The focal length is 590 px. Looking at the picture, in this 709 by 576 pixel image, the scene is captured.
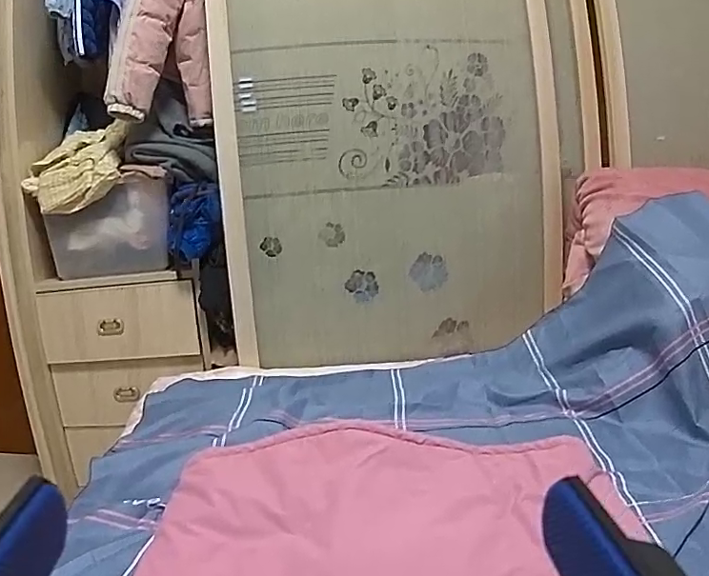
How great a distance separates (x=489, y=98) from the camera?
4.546 ft

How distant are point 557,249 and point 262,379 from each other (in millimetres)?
814

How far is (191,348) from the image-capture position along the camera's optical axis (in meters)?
1.487

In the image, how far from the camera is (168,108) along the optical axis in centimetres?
149.1

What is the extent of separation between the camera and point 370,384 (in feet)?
4.017

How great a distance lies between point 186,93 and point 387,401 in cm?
94.0

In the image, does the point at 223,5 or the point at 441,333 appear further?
the point at 441,333

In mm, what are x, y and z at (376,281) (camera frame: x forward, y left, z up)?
(1446, -55, 17)

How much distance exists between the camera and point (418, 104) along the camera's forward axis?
4.504 feet

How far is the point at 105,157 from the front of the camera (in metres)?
1.372

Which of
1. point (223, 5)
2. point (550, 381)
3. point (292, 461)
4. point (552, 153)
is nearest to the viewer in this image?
point (292, 461)

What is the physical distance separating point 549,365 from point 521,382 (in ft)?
0.228

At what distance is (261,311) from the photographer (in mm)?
1427

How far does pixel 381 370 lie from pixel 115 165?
827mm

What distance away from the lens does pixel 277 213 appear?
4.555ft

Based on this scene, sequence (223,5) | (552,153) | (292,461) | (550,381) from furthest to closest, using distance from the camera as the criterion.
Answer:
(552,153), (223,5), (550,381), (292,461)

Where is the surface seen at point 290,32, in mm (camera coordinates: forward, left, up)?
(1308, 144, 611)

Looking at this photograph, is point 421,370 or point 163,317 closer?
point 421,370

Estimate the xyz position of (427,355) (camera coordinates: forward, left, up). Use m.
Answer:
(1.497, -0.188, -0.172)

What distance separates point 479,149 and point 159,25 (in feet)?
2.830

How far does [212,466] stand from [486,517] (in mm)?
339

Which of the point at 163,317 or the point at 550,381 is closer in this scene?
the point at 550,381

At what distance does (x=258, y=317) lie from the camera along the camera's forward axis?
1.428 metres
